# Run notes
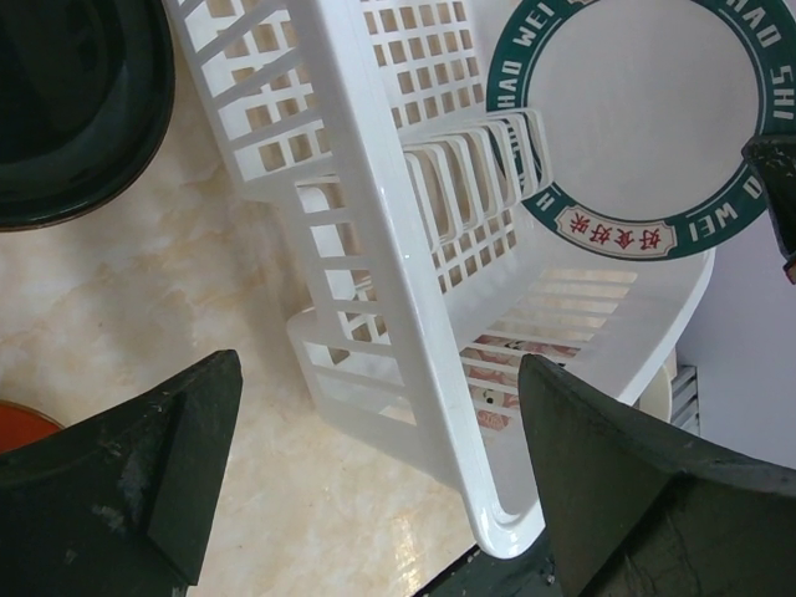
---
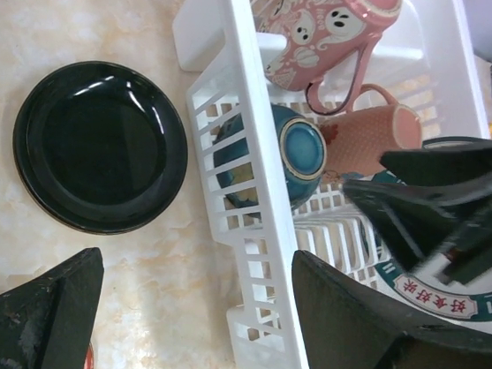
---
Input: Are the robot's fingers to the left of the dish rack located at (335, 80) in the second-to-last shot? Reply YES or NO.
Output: NO
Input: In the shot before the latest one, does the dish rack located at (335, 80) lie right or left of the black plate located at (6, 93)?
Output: Right
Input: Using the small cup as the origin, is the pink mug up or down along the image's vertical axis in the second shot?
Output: Up
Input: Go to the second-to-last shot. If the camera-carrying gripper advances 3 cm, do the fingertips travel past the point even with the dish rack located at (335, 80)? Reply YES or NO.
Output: NO
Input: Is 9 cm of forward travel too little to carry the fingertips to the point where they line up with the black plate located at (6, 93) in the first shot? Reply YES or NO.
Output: YES
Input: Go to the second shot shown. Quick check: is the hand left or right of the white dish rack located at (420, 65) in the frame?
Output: Left
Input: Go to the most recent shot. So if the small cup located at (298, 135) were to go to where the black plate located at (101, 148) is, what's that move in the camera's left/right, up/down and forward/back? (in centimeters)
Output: 18.4 cm left, 1.7 cm down, 2.5 cm back
